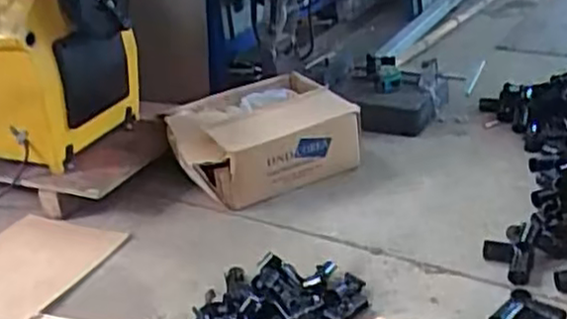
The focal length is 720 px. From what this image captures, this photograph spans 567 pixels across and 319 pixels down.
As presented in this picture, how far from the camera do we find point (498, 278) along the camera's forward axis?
3.731 ft

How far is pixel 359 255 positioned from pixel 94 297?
48.3 centimetres

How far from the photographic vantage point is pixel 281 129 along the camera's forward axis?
1470 millimetres

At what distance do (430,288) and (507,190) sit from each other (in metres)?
0.359

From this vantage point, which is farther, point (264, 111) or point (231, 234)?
point (264, 111)

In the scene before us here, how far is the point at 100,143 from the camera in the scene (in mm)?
1718

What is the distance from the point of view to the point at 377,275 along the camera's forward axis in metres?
1.210

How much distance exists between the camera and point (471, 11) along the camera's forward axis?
7.788ft

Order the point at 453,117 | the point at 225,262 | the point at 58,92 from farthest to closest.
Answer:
the point at 453,117 > the point at 58,92 > the point at 225,262

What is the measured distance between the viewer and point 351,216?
54.16 inches

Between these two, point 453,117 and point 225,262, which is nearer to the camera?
point 225,262

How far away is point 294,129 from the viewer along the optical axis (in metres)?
1.458

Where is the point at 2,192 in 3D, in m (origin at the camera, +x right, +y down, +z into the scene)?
(-0.630, 0.074, 1.610)

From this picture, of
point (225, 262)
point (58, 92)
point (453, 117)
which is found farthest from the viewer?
point (453, 117)

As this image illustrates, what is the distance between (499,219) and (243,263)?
1.704ft

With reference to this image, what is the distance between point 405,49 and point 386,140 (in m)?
0.654

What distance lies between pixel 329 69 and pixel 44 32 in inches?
27.69

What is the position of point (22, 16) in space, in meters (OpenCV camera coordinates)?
(-0.506, -0.277, 1.389)

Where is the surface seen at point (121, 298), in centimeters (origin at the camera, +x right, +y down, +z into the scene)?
(-29.1, 25.0, 129.0)

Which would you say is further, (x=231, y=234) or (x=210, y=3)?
(x=210, y=3)

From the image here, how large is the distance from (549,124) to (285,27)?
679 mm

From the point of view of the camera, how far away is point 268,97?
1.575 metres

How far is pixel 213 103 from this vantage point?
1628mm
